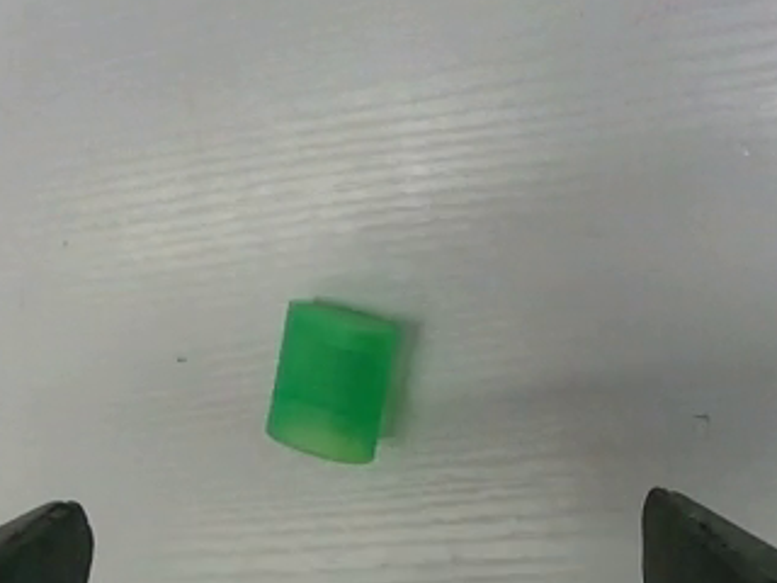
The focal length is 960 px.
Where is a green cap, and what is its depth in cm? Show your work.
Position in the image: (338, 353)
Edges: (319, 455), (348, 310)
Size in pixels = √((348 − 319)² + (455 − 310)²) = 148 px
Actual size ≈ 3.2 cm
Distance from the camera = focal length × actual size ÷ size in pixels = 960 × 3.2 ÷ 148 = 20.8 cm
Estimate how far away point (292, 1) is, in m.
0.204
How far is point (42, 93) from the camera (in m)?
0.227
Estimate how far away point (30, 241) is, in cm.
23.8
